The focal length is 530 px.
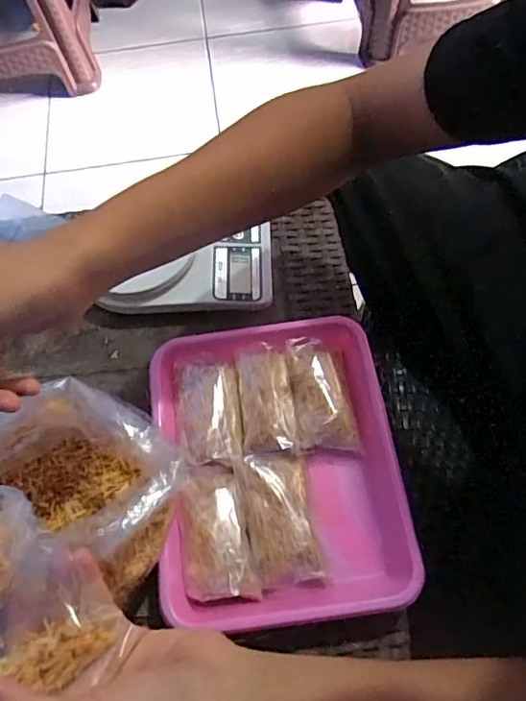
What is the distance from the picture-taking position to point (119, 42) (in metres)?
1.298

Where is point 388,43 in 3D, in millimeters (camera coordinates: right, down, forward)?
(276, -676, 1175)

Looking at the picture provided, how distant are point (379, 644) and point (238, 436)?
0.575 ft

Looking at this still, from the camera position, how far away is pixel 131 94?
1224 mm

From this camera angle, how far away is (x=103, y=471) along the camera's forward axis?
0.390 meters

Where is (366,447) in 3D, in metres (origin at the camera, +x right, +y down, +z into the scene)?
(0.082, 0.078, 0.425)

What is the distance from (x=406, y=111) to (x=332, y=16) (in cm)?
119.8

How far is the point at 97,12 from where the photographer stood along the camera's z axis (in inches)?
51.69

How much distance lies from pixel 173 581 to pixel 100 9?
1423 millimetres

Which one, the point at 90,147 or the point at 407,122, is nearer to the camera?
the point at 407,122

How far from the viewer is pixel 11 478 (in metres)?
0.399

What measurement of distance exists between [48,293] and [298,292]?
273 mm

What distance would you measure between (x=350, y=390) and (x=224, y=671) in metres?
0.233

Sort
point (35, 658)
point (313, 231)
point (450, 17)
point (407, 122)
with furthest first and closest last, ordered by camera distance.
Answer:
point (450, 17) > point (313, 231) > point (407, 122) > point (35, 658)

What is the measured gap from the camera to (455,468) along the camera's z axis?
54.5 cm

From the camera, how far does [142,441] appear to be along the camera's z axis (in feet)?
1.230

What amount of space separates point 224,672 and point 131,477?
0.149 meters

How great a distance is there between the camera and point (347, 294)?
19.35 inches

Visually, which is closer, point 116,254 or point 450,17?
point 116,254

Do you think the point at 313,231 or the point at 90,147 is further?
the point at 90,147

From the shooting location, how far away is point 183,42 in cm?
129.4

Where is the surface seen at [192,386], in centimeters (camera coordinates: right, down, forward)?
(-5.7, 2.9, 43.2)

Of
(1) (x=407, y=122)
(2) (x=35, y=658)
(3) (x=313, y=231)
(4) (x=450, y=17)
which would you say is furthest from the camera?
(4) (x=450, y=17)
